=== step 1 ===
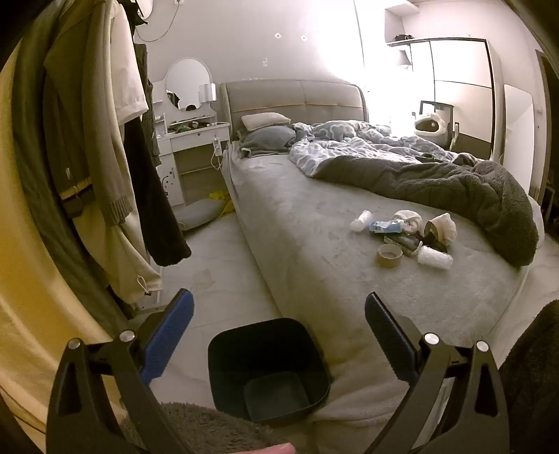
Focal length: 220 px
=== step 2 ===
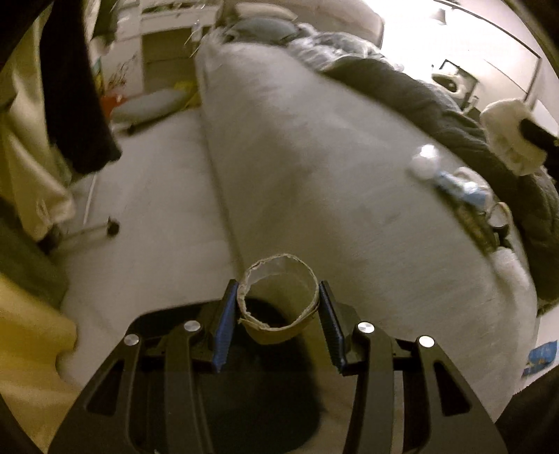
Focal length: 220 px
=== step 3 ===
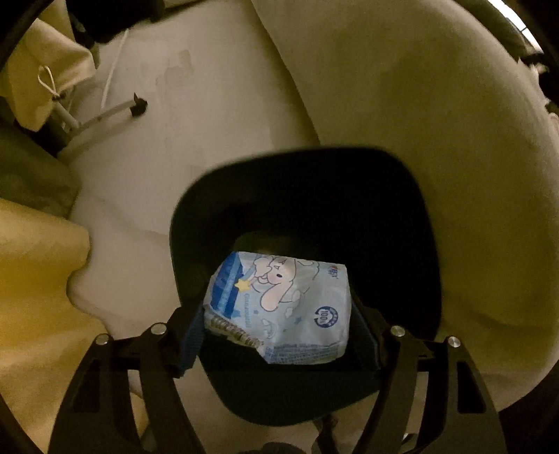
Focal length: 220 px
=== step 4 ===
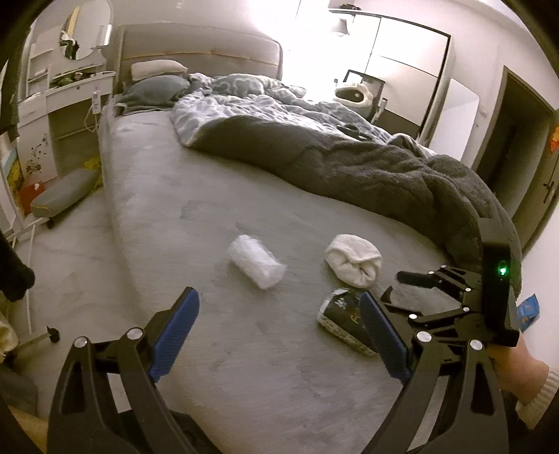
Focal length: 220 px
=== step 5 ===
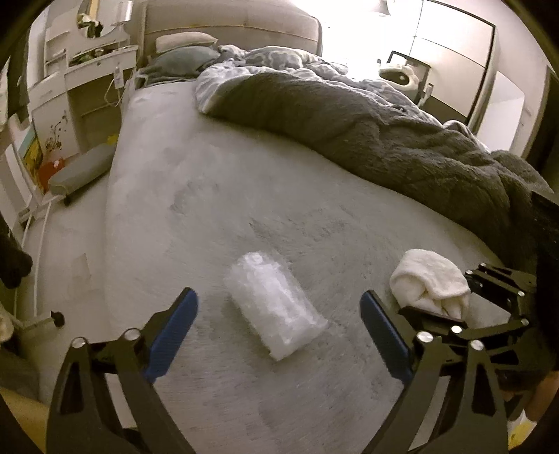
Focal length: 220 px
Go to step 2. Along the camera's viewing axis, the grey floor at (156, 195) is sixty-six centimetres out.
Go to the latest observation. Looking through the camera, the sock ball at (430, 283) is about twelve centimetres away.
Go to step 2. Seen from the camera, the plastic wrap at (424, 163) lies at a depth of twenty centimetres.
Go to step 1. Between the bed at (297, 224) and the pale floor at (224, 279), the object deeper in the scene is the pale floor.
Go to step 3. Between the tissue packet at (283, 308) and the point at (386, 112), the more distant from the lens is the point at (386, 112).
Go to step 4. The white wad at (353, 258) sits twenty-four centimetres from the camera.
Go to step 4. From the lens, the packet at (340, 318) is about nineteen centimetres away.
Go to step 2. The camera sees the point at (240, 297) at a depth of eleven centimetres.
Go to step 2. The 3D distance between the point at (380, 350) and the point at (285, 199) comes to twenty-one centimetres.
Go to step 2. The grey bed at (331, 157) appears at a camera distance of twenty-two centimetres.
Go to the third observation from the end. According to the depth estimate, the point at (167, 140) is forty-two centimetres from the camera.
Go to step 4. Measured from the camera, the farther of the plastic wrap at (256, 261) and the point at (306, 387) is the plastic wrap at (256, 261).
